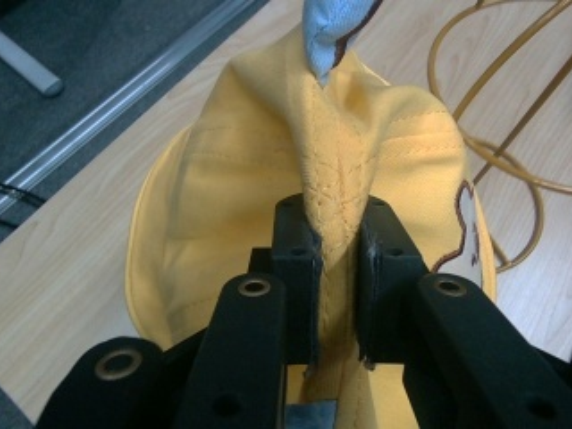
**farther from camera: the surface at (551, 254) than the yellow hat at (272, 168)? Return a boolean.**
True

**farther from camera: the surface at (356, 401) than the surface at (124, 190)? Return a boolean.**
False

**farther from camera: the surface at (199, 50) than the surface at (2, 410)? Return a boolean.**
True

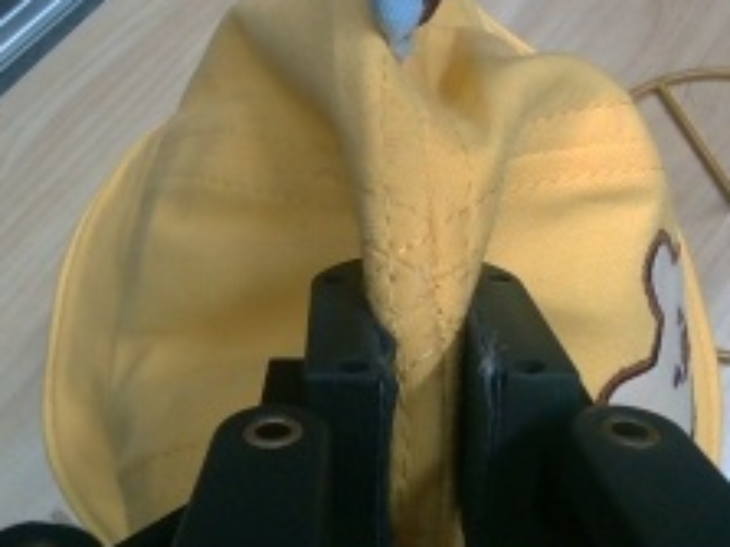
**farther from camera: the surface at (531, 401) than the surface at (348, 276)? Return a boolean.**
False

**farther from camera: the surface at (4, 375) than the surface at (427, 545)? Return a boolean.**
True

